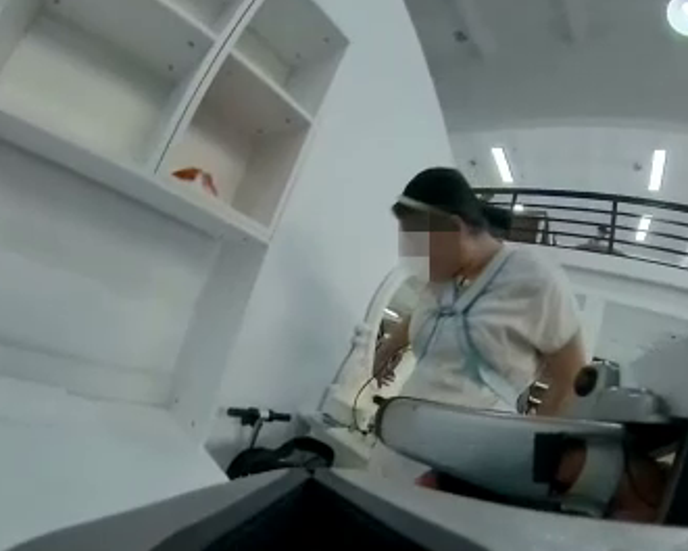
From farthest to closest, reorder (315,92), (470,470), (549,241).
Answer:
(549,241)
(315,92)
(470,470)

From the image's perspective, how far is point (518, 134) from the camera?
15.573 ft

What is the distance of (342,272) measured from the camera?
1247 millimetres

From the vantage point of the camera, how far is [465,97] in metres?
4.741

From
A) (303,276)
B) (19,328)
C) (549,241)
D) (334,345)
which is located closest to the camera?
(19,328)

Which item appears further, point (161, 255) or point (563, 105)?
point (563, 105)

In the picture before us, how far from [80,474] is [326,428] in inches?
33.98

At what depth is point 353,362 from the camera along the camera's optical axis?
1332 millimetres

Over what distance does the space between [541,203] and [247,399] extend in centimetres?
442.5

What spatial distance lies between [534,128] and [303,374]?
5.196m

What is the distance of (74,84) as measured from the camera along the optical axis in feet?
1.668

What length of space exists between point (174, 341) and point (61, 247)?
37.3cm

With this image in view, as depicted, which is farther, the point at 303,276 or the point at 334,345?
the point at 334,345

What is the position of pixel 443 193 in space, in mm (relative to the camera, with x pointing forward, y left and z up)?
(711, -226, 189)

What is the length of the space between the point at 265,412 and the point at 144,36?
107.1cm

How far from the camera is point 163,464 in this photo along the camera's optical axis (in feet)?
1.594

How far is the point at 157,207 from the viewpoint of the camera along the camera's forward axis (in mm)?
676

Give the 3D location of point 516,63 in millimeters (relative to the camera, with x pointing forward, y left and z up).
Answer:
(4200, -2669, 3265)

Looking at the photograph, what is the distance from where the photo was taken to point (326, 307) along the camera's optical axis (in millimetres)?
1197

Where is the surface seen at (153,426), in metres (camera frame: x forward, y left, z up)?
(0.604, 0.446, -0.352)

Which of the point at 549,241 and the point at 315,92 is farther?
the point at 549,241

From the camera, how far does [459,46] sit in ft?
14.613

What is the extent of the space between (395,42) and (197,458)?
1.782m
